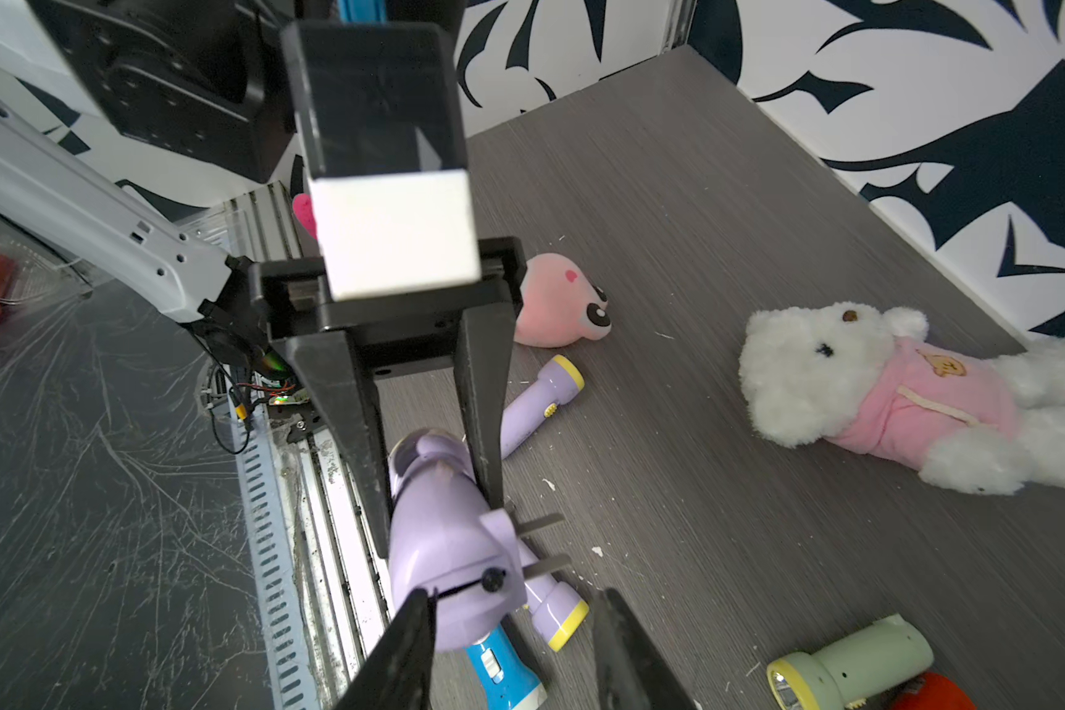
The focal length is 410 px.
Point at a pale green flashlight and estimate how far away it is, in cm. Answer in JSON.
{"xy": [822, 682], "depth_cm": 31.2}
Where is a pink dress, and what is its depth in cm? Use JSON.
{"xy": [936, 391], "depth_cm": 34.0}
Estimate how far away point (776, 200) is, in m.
0.561
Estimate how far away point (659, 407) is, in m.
0.457
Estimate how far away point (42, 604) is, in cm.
43.0
